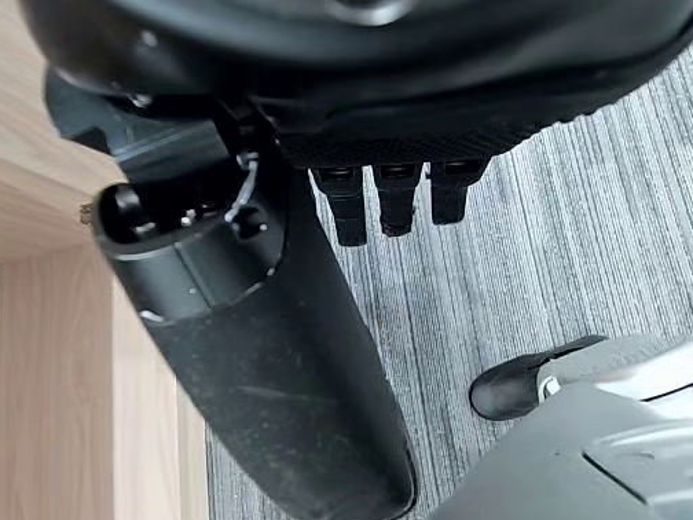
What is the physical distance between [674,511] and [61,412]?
25.90 inches

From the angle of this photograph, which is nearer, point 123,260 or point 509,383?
point 123,260

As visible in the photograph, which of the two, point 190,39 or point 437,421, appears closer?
point 190,39

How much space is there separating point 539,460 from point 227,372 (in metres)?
0.119

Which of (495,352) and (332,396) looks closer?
(332,396)

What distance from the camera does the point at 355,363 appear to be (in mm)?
78

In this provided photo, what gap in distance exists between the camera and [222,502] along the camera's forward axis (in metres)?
0.577

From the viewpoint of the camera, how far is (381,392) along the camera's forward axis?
8.6cm

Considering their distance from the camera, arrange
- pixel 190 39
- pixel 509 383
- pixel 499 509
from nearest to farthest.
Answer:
pixel 190 39 < pixel 499 509 < pixel 509 383

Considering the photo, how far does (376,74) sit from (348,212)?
0.303 feet

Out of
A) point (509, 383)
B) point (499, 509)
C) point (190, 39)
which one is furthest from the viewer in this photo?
point (509, 383)

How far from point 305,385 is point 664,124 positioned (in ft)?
2.207

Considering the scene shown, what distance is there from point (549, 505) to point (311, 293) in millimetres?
98

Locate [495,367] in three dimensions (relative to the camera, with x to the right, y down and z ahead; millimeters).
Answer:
(194, 140, 536)

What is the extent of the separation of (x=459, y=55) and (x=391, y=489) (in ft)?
0.265

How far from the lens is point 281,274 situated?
65 mm

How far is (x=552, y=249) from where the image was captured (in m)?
0.554

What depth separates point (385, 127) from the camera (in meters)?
0.061

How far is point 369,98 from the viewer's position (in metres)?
0.055

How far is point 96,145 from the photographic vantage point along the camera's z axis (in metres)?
0.063

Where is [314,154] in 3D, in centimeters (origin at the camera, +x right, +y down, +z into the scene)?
(-0.5, -1.7, 6.9)

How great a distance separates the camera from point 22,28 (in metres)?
0.272

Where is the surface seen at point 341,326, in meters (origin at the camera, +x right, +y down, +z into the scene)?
(-0.001, 0.012, 0.076)
